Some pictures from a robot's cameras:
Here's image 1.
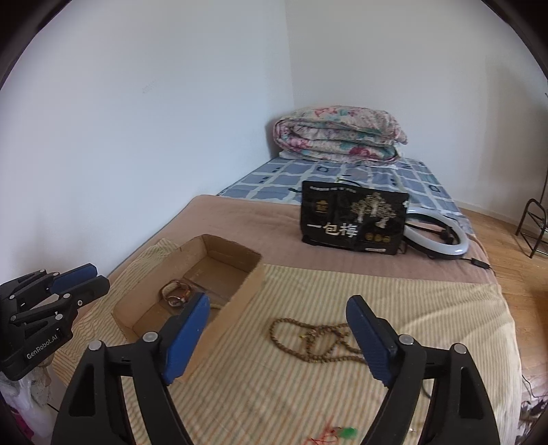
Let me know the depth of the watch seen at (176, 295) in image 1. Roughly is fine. 37 cm.
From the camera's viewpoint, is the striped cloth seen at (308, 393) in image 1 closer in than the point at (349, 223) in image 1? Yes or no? Yes.
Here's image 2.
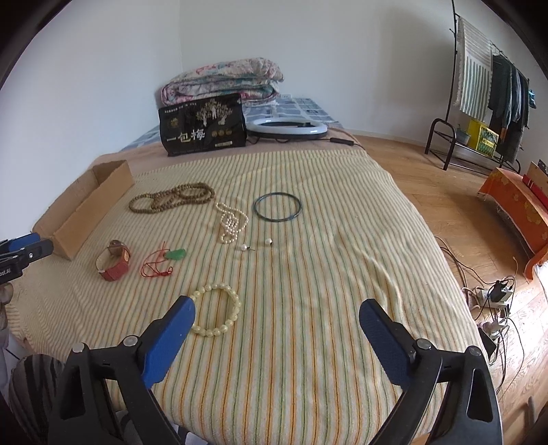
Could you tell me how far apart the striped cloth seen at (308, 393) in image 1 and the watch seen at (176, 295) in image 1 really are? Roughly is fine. 29 cm.
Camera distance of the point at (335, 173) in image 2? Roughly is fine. 38 cm.
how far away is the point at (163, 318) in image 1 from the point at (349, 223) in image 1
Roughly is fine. 42 cm.
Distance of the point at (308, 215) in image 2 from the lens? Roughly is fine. 30 cm.
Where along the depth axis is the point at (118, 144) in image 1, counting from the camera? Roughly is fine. 40 cm.
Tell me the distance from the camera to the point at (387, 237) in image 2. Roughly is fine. 27 cm.
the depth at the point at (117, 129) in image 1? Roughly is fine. 38 cm.
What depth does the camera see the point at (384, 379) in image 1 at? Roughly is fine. 6 cm.
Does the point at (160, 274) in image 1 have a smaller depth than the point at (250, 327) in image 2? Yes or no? No.
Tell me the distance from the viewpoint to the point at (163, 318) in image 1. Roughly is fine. 32 cm.
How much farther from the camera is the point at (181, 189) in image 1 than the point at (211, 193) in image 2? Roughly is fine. 32 cm.
